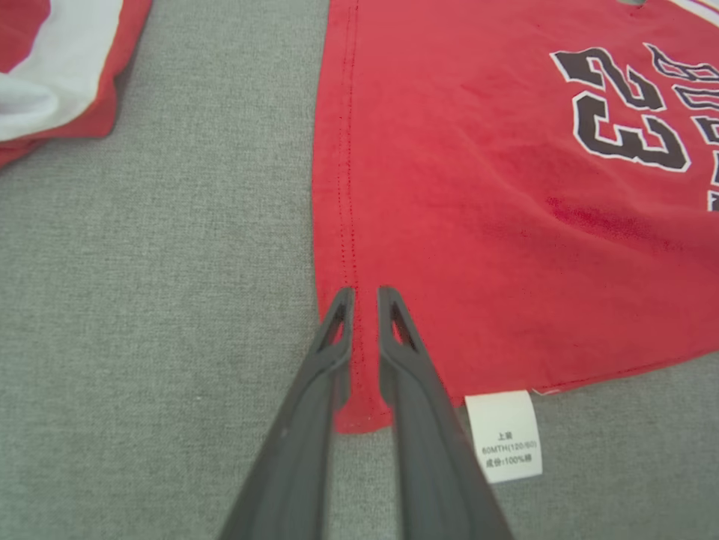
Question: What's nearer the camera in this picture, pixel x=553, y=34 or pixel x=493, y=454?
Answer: pixel x=493, y=454

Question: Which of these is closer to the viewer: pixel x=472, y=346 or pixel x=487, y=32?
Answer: pixel x=472, y=346

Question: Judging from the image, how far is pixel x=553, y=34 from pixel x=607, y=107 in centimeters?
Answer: 7

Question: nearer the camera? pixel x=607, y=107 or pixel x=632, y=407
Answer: pixel x=632, y=407

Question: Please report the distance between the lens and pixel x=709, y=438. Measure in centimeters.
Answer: 16

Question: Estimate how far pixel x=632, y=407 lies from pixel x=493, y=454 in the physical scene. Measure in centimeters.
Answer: 8

